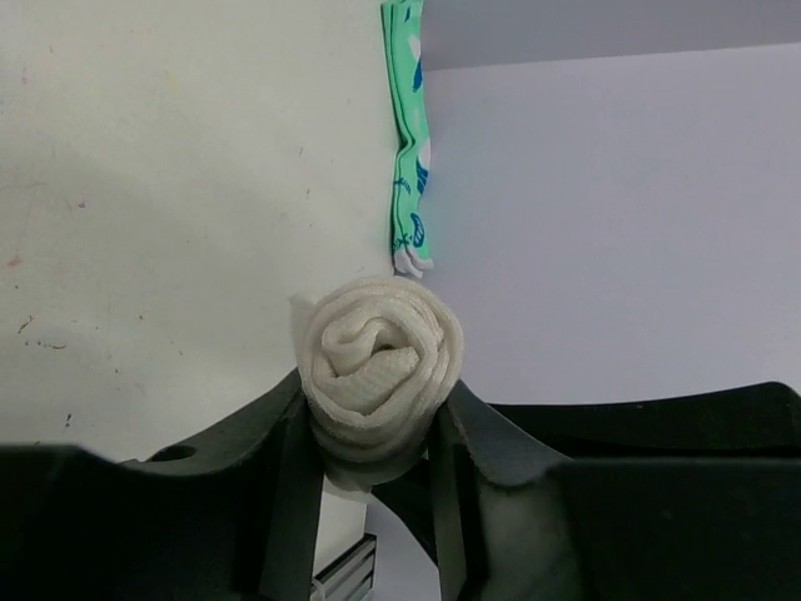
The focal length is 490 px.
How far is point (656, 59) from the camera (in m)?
0.674
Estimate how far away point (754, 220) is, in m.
0.609
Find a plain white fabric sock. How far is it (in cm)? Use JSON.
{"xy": [379, 344], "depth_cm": 11.5}
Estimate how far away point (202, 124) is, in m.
0.305
